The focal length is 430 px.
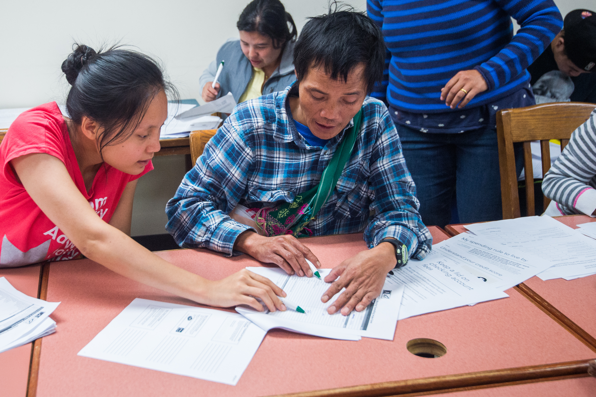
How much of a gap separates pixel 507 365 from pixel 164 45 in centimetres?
248

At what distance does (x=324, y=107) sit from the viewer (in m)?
1.02

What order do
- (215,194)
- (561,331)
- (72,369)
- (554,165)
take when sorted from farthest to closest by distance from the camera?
(554,165), (215,194), (561,331), (72,369)

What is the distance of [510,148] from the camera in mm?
1354

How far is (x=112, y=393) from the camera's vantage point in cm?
57

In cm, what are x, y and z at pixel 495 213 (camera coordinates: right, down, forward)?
(70, 5, 150)

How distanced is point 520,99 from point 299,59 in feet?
2.84

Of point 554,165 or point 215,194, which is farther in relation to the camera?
point 554,165

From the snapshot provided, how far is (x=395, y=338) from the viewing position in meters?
0.71

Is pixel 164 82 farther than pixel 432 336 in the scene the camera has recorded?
Yes

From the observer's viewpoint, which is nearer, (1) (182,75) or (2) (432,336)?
(2) (432,336)

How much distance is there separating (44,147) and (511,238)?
1115mm

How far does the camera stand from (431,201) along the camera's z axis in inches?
61.6

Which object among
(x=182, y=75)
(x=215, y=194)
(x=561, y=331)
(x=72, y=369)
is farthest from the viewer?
(x=182, y=75)

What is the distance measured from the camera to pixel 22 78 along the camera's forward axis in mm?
2418

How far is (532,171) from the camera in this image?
1.39 metres

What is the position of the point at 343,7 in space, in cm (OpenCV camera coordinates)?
(12, -51, 114)

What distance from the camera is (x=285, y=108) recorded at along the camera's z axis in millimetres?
1160

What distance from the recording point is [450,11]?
4.41ft

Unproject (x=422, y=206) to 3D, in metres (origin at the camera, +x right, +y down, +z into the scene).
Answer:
(0.46, 0.03, 1.57)

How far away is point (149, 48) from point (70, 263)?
1911 mm

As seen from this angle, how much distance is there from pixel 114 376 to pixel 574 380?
0.66 meters

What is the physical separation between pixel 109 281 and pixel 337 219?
67 centimetres
